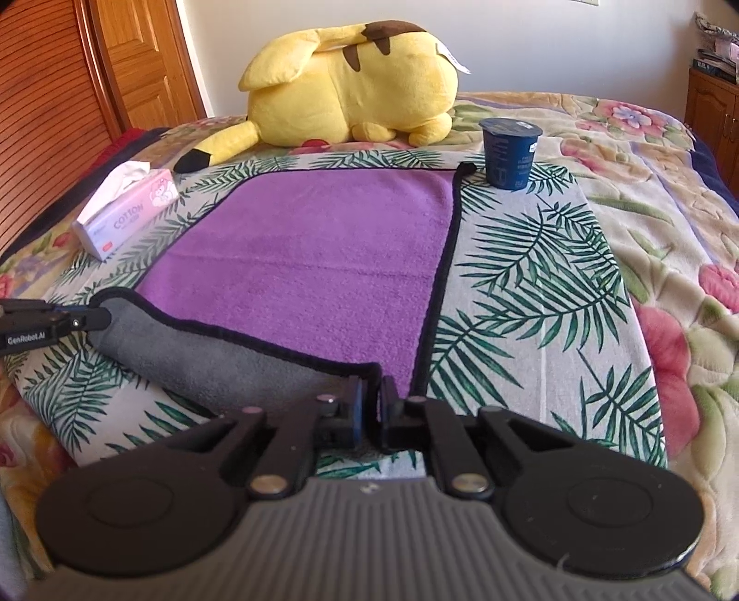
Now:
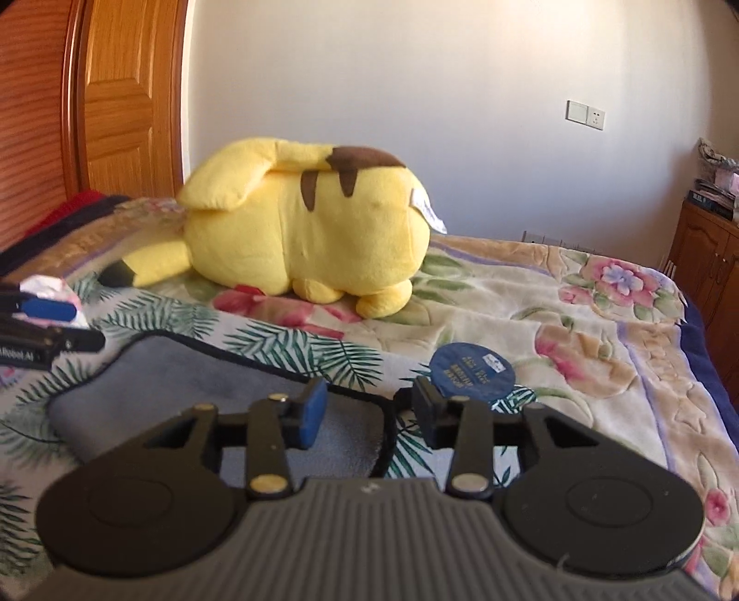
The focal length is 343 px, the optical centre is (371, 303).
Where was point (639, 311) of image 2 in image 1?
[650, 138]
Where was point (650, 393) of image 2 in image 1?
[666, 185]
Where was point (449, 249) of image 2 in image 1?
[475, 99]
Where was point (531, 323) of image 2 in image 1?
[555, 138]
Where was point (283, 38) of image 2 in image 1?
out of view
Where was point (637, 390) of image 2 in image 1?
[654, 182]
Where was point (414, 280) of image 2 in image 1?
[451, 120]
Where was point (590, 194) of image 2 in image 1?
[598, 64]
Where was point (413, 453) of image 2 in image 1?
[482, 193]
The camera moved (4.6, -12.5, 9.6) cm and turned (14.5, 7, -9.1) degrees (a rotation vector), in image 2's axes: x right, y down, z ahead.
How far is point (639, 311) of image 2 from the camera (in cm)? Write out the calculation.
In image 1: (650, 138)
Lens distortion: too large to triangulate
Estimated depth ≈ 47.6 cm
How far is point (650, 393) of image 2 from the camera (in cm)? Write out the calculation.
In image 1: (666, 185)
Lens distortion: too large to triangulate
Estimated depth ≈ 32.1 cm
